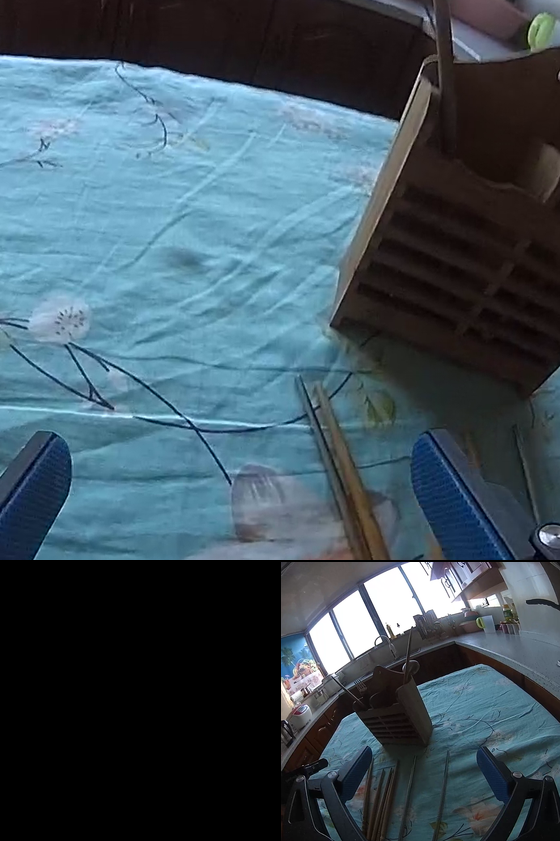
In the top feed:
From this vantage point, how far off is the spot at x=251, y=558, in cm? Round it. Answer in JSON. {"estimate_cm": 17}
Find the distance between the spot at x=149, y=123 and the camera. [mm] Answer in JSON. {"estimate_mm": 376}
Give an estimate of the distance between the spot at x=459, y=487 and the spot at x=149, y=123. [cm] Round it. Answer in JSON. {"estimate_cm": 36}
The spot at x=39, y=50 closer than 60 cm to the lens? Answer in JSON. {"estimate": false}
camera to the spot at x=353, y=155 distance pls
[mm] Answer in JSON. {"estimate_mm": 431}
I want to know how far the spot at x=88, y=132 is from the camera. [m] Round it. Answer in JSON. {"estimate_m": 0.34}
